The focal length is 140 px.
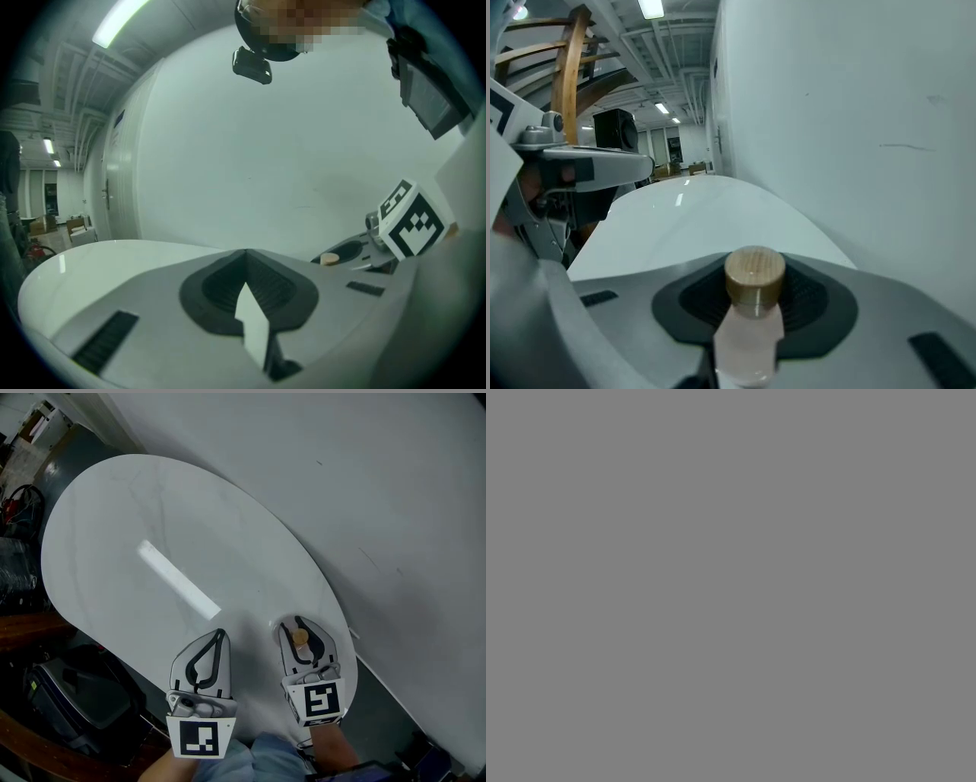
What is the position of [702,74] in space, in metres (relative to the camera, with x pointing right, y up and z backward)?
(-0.394, 1.318, -1.286)

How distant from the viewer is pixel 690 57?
1.077 m

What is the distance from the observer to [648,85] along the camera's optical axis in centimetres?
151.9

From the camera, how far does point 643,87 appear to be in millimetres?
1559

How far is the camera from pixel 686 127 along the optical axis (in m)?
3.702

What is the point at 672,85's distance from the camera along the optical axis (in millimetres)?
1613

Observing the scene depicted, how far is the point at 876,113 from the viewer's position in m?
0.077

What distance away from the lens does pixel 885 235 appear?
0.093 meters

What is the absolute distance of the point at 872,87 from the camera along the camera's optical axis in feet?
0.233

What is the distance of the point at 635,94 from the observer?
1723mm
